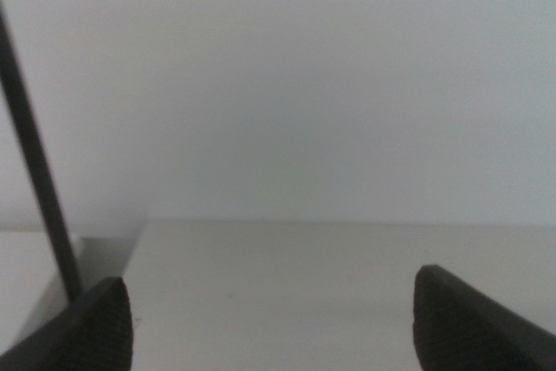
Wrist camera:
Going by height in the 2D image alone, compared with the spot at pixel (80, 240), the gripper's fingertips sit lower.
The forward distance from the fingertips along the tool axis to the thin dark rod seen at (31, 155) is 33.4 cm.
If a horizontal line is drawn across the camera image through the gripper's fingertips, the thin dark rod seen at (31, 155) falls above it.
